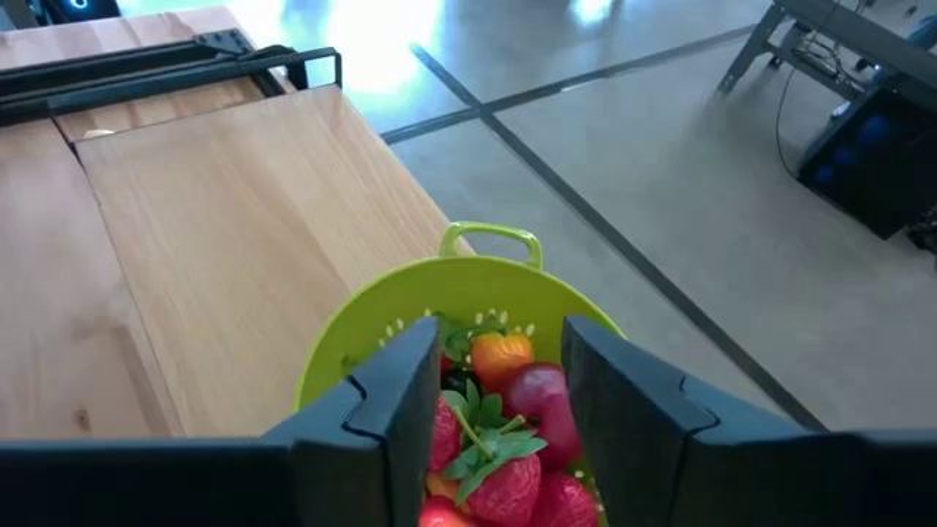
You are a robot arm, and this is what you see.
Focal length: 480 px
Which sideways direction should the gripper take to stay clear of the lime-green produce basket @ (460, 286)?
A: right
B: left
A
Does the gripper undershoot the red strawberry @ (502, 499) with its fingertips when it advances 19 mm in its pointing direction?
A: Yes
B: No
A
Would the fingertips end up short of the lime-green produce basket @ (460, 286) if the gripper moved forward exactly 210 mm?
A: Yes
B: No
B
